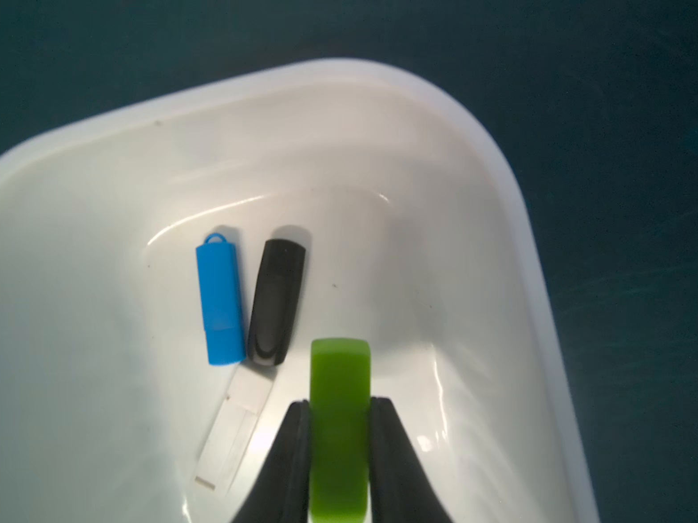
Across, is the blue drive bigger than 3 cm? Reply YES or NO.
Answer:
NO
